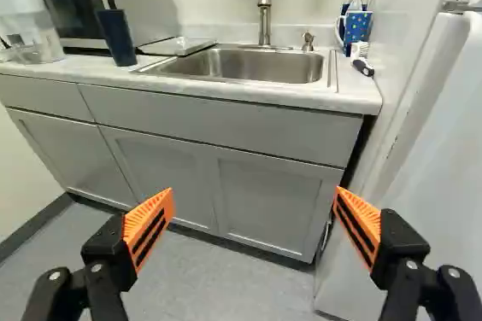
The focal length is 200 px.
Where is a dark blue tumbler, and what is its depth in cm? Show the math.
Location: (118, 37)
Opposite edges: (105, 41), (130, 33)
Apparent size = sqrt((130 - 105)^2 + (41 - 33)^2) = 26 px
Real size ≈ 8.0 cm
Distance from the camera = focal length * real size / apparent size = 200 * 8.0 / 26 = 61.5 cm
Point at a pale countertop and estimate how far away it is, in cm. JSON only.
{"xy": [82, 66], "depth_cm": 71.5}
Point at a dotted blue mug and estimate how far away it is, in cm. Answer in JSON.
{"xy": [357, 27], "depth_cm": 74.4}
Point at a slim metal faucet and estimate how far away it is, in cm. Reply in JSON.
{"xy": [264, 11], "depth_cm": 88.2}
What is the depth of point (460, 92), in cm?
26.0
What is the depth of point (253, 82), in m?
0.553
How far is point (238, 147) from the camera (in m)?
0.643
